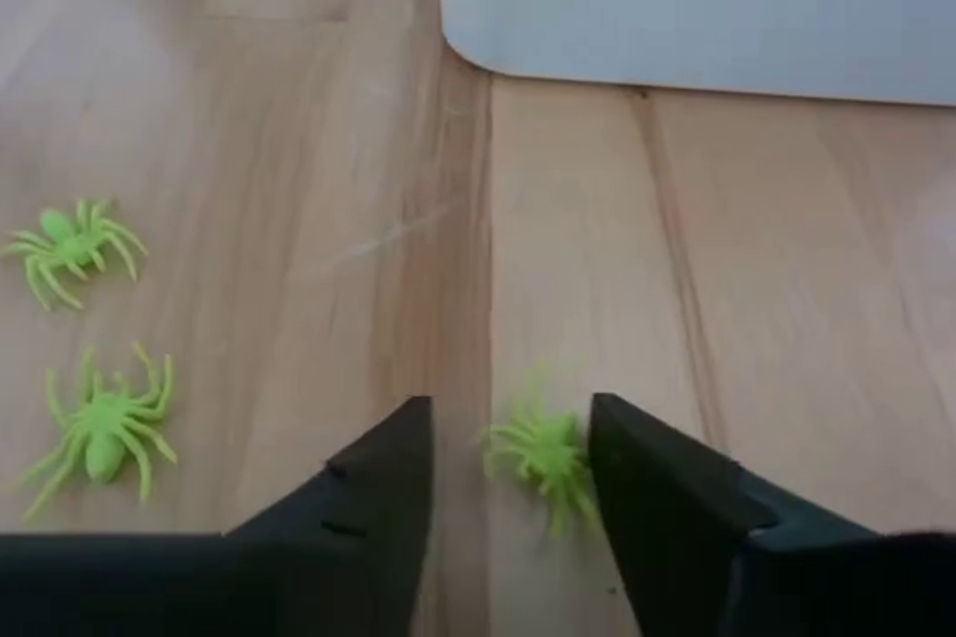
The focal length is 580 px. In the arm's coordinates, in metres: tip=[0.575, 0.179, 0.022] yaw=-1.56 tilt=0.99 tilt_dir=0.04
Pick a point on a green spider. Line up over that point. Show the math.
Green spider: pixel (540, 455)
Going straight down, the gripper lands at: (504, 423)
Offset right in the image ≈ 0.006 m
Offset up in the image ≈ -0.007 m
Image right, in the arm's axes = (cos(yaw), sin(yaw)) = (cos(-1.56), sin(-1.56)) = (0.011, -1.000)
Image up, in the arm's axes = (-sin(yaw), cos(yaw)) = (1.000, 0.011)
Move = offset right × image right + offset up × image up = 0.006 × (0.011, -1.000) + (-0.007) × (1.000, 0.011) = (-0.007, -0.006) m
Goal = tip + move = (0.575, 0.179) + (-0.007, -0.006) = (0.568, 0.173) m
Length of the move = √((-0.007)² + (-0.006)²) = 0.009 m
Already lined up (within 0.02 m)? 0.009 < 0.02, so yes
